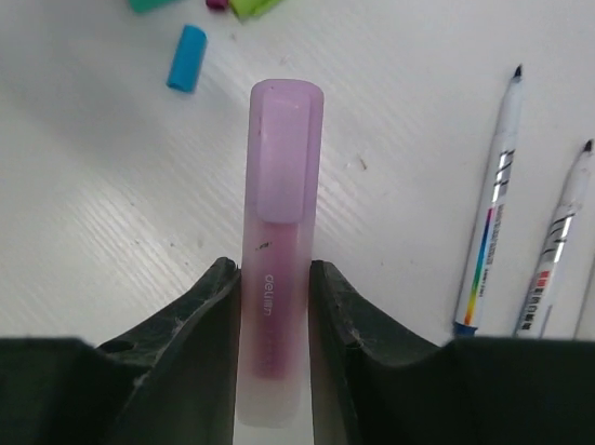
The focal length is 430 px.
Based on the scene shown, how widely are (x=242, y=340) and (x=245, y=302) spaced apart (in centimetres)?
1.4

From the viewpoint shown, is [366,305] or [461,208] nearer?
[366,305]

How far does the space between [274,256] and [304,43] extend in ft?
0.409

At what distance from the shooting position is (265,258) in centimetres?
13.6

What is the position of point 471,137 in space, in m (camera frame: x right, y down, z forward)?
(0.085, -0.042, 0.210)

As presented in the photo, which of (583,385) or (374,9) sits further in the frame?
(374,9)

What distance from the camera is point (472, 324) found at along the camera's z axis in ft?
0.658

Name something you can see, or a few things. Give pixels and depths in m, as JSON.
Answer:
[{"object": "fat pink highlighter", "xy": [282, 320], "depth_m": 0.140}]

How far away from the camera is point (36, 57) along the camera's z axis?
0.207 metres

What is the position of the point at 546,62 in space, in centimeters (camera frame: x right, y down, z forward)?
(12.4, -8.0, 21.2)

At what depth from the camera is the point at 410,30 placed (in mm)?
211

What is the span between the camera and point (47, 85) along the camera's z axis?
0.207 metres

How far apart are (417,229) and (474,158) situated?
4.5 centimetres

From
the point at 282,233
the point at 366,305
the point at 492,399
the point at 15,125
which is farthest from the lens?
the point at 15,125

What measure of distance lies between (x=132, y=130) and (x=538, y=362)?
20.9 centimetres

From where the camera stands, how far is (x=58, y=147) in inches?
8.12

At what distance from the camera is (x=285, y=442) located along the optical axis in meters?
0.206

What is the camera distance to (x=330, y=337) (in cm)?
8.4
